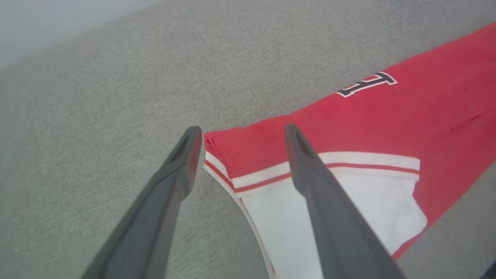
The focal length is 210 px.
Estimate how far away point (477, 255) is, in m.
0.18
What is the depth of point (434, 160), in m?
0.21
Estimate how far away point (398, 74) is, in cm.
24.5
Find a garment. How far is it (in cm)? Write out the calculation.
Position in the image: (412, 130)
Opposite edges: (361, 81), (419, 233)
Span in pixels = sqrt((419 - 361)**2 + (233 - 81)**2) = 163 px
Physical span ~ 16.0 cm
Distance from the camera = focal length * physical span / span in pixels = 210 * 16.0 / 163 = 20.6 cm
